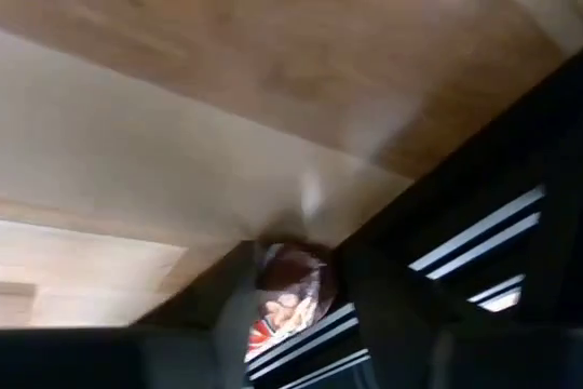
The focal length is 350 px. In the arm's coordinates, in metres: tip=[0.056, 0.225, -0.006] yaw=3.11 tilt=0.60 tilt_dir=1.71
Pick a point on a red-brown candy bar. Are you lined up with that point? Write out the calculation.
Red-brown candy bar: pixel (288, 294)
Spot straight below the gripper: (307, 254)
Gap right in the picture: about -0.007 m
Gap up in the picture: about 0.002 m
Picture right, in the arm's axes = (cos(yaw), sin(yaw)) = (cos(3.11), sin(3.11)) = (-1.000, 0.032)
Picture up, in the arm's axes = (-sin(yaw), cos(yaw)) = (-0.032, -1.000)
Move = gap right * picture right + gap up * picture up = -0.007 * (-1.000, 0.032) + 0.002 * (-0.032, -1.000) = (0.007, -0.002) m
New position = tip + move = (0.056, 0.225) + (0.007, -0.002) = (0.063, 0.223) m
Length of the move = sqrt(0.007^2 + (-0.002)^2) = 0.007 m
Lined up (within 0.02 m)? 0.007 < 0.02, so yes
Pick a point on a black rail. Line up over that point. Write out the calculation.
Black rail: pixel (439, 233)
Spot straight below the gripper: (307, 254)
Gap right in the picture: about 0.032 m
Gap up in the picture: about 0.020 m
Picture right, in the arm's axes = (cos(yaw), sin(yaw)) = (cos(3.11), sin(3.11)) = (-1.000, 0.032)
Picture up, in the arm's axes = (-sin(yaw), cos(yaw)) = (-0.032, -1.000)
Move = gap right * picture right + gap up * picture up = 0.032 * (-1.000, 0.032) + 0.020 * (-0.032, -1.000) = (-0.033, -0.019) m
New position = tip + move = (0.056, 0.225) + (-0.033, -0.019) = (0.023, 0.206) m
Length of the move = sqrt((-0.033)^2 + (-0.019)^2) = 0.038 m
Lined up before moving (within 0.02 m)? 0.038 >= 0.02, so no
